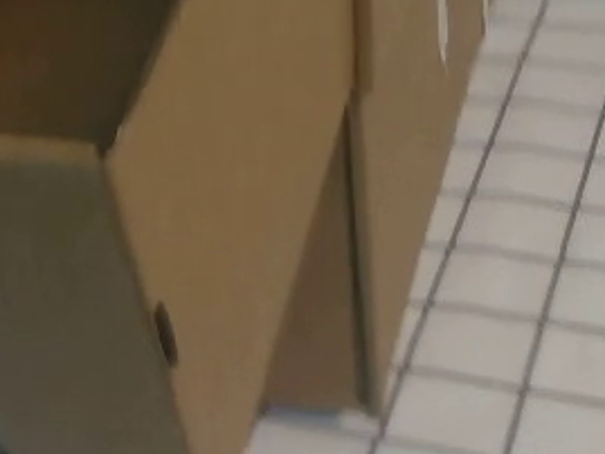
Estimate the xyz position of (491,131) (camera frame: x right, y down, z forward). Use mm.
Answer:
(94, -48, 682)

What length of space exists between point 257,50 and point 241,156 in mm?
25

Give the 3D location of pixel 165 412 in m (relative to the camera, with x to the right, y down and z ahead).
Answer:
(-0.029, 0.039, 0.285)

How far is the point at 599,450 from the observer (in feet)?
1.666

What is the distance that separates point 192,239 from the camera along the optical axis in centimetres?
28.4

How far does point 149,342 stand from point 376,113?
0.203 metres

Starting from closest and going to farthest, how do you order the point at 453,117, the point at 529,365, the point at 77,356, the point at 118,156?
the point at 118,156
the point at 77,356
the point at 529,365
the point at 453,117

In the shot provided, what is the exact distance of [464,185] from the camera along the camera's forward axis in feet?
2.125

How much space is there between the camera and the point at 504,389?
0.537 metres

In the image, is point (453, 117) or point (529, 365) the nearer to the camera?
point (529, 365)

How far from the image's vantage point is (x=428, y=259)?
0.607 metres

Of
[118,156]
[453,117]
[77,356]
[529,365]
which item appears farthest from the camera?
[453,117]

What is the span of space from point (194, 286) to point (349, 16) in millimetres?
151

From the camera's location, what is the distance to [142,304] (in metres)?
0.260

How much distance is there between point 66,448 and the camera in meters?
0.305

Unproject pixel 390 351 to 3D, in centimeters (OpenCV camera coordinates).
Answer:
(3.5, 5.0, 53.8)

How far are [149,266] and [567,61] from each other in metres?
0.507

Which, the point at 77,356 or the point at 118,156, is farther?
the point at 77,356

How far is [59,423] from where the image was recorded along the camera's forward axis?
29.8 cm

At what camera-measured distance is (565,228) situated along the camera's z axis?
616 mm

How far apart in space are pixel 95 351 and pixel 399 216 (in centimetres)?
27.0

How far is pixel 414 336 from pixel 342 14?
0.656ft
